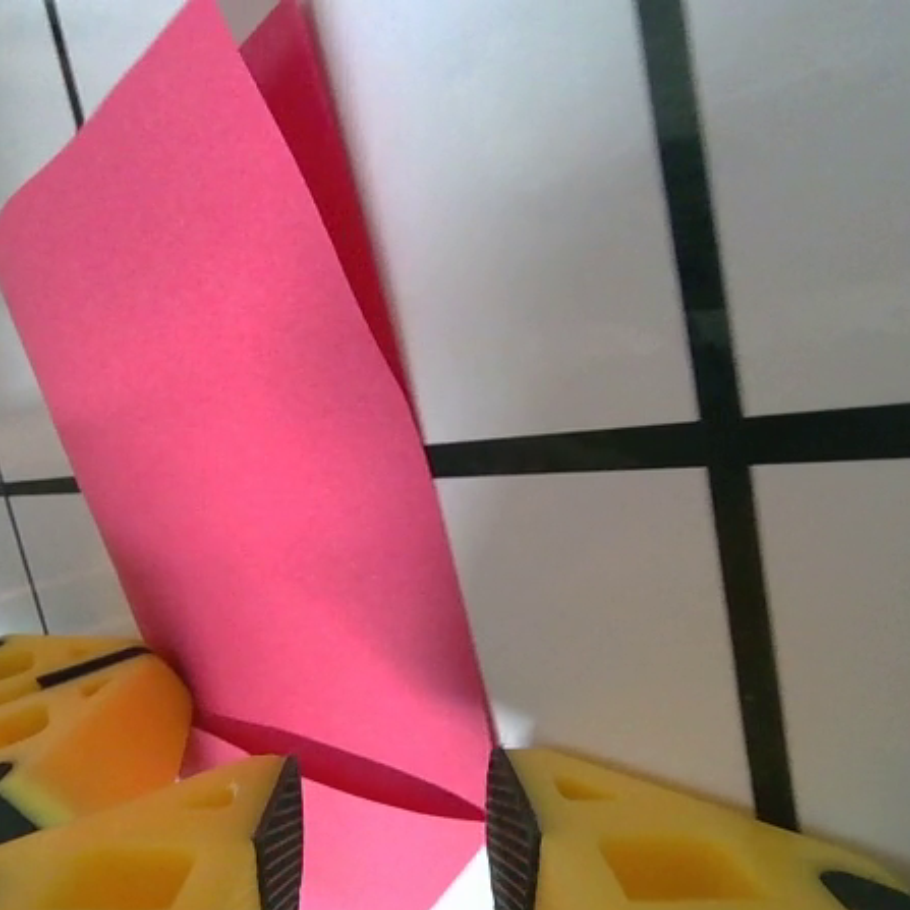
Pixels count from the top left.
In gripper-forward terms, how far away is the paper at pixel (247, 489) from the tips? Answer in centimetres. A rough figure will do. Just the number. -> 4
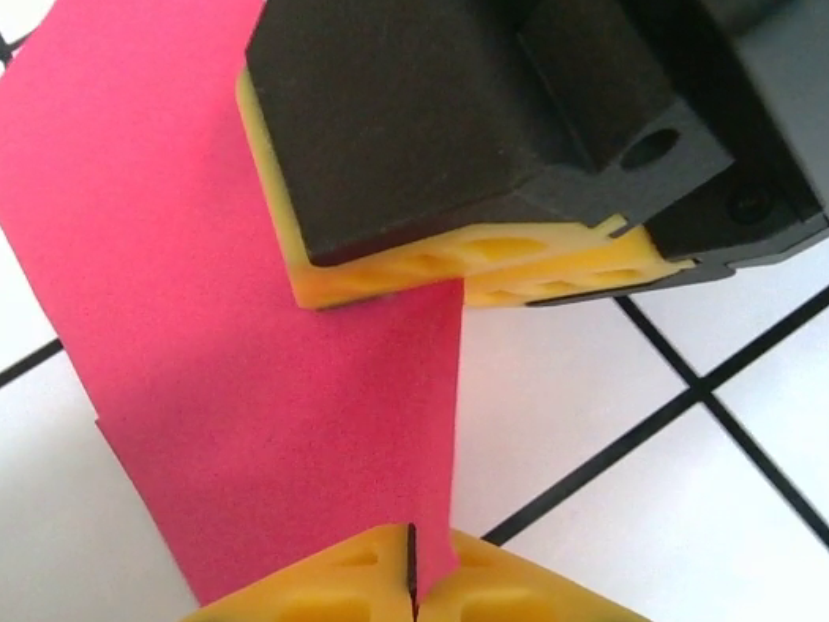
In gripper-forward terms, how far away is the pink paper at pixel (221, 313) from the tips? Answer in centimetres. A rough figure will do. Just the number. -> 7
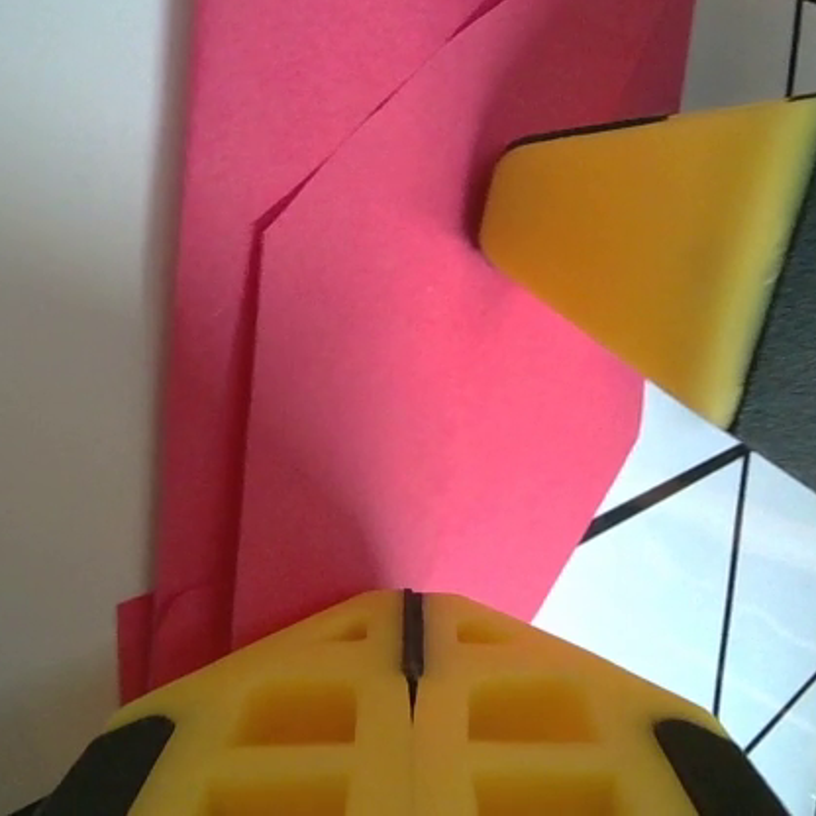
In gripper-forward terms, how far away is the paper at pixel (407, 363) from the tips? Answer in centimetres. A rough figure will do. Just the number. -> 2
